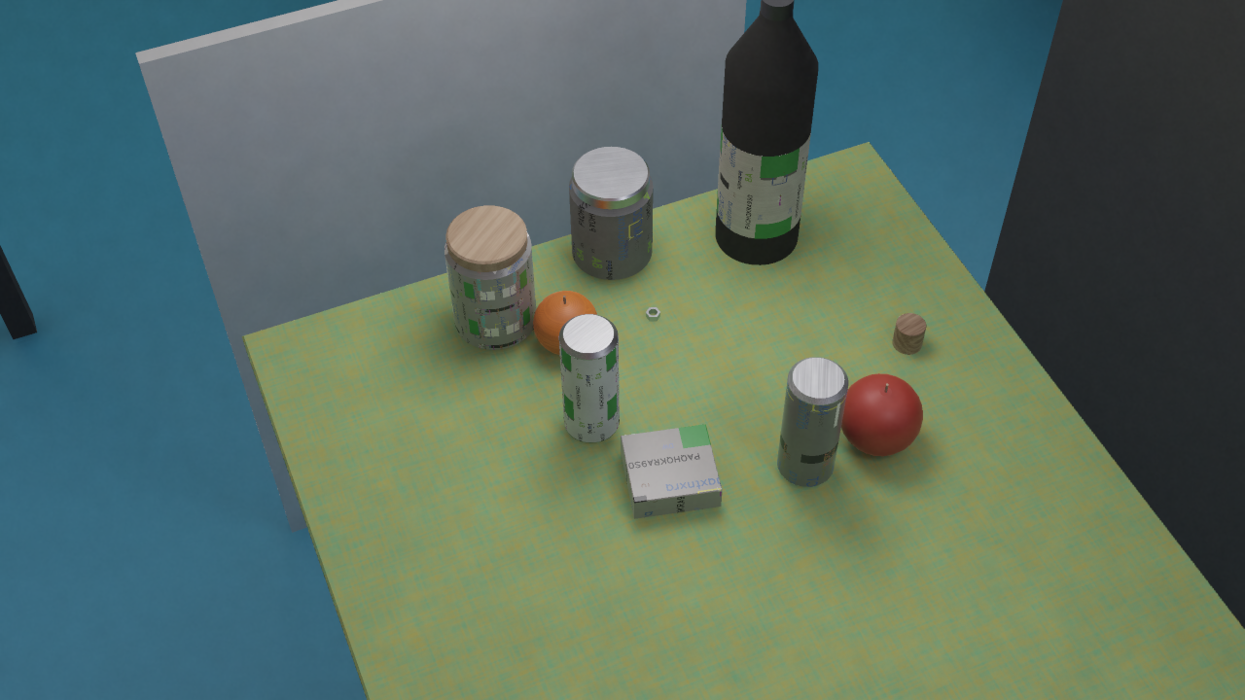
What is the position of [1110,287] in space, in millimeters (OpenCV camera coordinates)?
(567, -73, 1762)

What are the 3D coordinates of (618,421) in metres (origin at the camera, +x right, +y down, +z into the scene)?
(-0.004, 0.068, 1.437)

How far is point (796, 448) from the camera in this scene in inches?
53.52

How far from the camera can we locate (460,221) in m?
1.443

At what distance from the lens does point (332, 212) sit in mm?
1907

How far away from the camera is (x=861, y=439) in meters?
1.389

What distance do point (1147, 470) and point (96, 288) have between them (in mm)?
1810

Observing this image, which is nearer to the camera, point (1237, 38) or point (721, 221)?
point (1237, 38)

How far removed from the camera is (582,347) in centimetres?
133.8

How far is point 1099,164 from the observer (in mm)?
1705

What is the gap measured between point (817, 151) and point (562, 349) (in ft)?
5.439

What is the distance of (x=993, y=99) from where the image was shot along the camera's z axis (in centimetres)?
299.1

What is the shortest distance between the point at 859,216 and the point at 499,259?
1.409 ft

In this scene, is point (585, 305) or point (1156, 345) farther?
point (1156, 345)

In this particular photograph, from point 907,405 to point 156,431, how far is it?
1.514 metres

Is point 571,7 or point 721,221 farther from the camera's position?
point 571,7

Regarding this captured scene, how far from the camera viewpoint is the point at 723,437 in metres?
1.440
